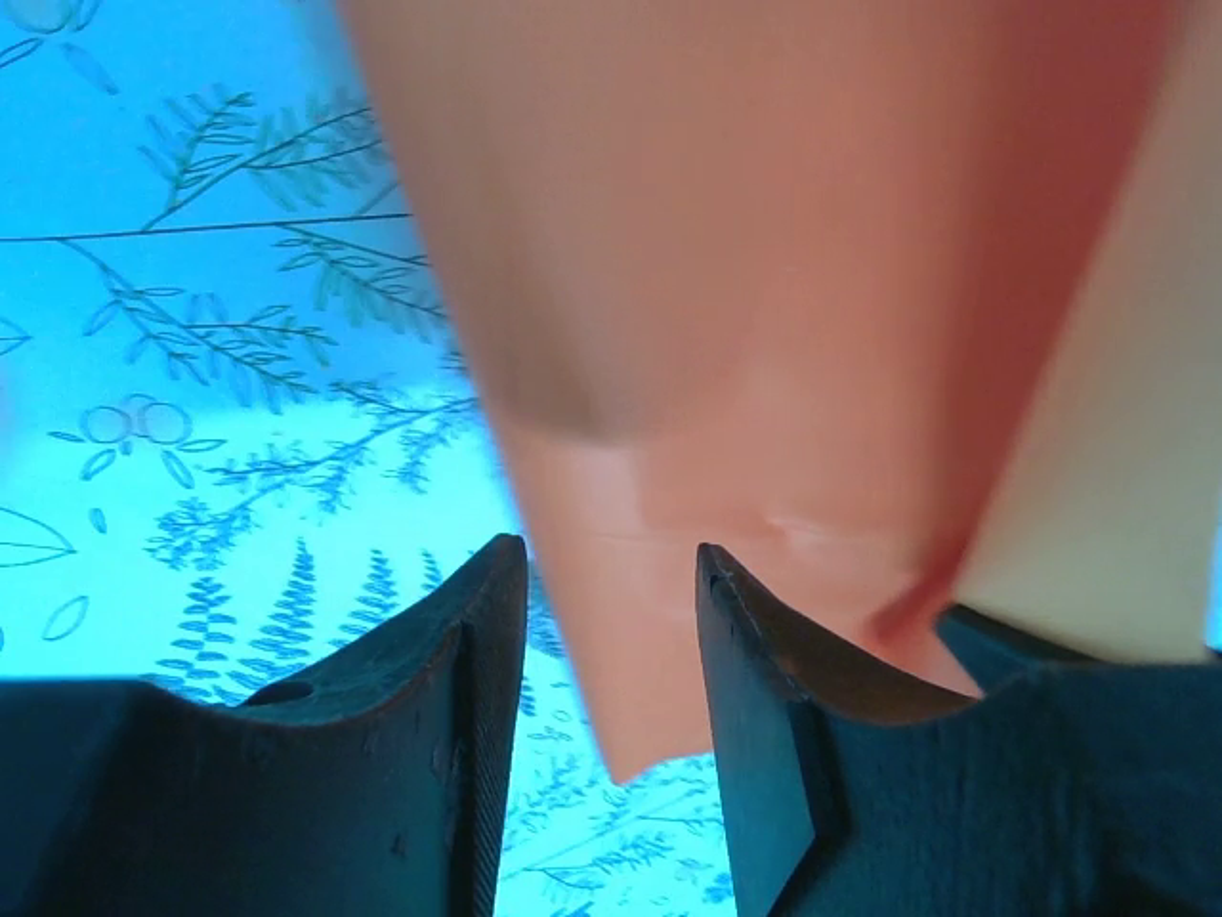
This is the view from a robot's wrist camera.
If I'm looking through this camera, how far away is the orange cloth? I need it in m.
about 0.209 m

